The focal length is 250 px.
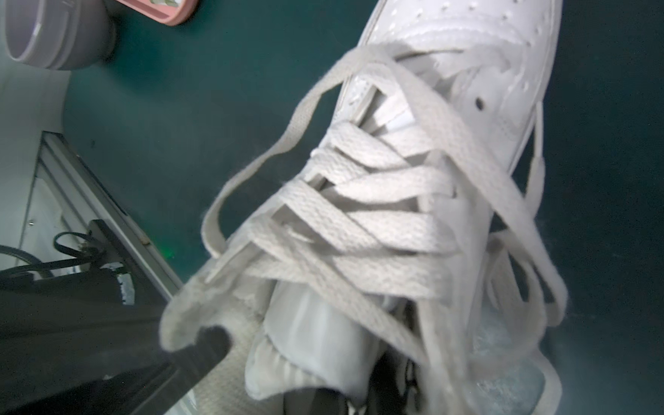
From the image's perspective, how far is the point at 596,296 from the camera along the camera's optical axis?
0.11 m

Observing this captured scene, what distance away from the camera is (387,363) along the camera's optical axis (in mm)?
71

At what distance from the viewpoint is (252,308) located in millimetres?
93

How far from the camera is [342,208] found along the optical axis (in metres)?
0.08

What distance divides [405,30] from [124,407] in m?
0.16

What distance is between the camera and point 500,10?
89mm

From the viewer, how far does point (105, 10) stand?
29.8 centimetres

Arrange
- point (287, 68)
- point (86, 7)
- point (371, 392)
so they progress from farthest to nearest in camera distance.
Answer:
point (86, 7), point (287, 68), point (371, 392)

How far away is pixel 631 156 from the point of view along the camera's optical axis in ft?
0.35

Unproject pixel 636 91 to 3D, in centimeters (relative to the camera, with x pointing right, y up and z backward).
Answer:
(13.7, 4.9, -10.5)

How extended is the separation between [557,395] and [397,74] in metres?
0.16

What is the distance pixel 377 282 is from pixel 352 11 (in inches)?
6.91

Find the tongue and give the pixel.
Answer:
(315, 342)

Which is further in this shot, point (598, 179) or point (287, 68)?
point (287, 68)

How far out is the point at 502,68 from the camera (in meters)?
0.09

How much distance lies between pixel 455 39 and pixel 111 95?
1.293ft

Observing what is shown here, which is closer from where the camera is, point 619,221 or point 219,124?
point 619,221

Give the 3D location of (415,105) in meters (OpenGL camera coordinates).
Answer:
(0.024, 0.027, -0.072)
